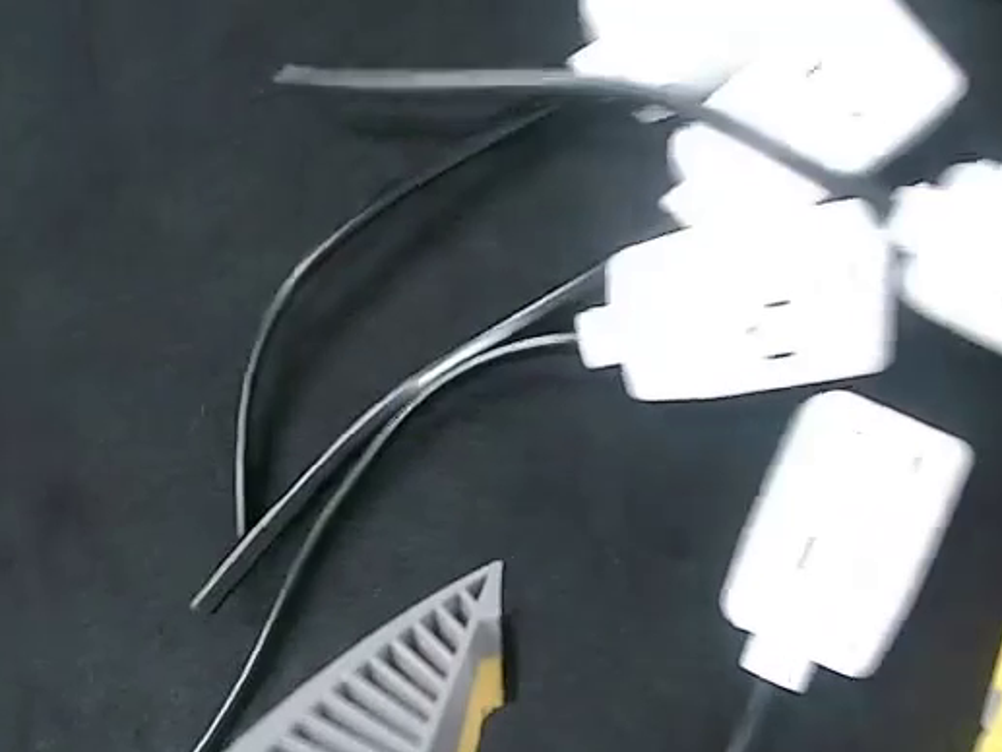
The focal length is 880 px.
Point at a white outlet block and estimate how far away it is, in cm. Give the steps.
Position in the image: (845, 526)
Endpoints: (775, 685), (897, 411)
Apparent size = √((897 − 775)² + (685 − 411)²) = 300 px
Physical size ≈ 6.2 cm
Depth = focal length × physical size / apparent size = 880 × 6.2 / 300 = 18.2 cm
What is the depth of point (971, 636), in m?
0.18
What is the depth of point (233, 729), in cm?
19.2
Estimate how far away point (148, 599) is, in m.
0.20
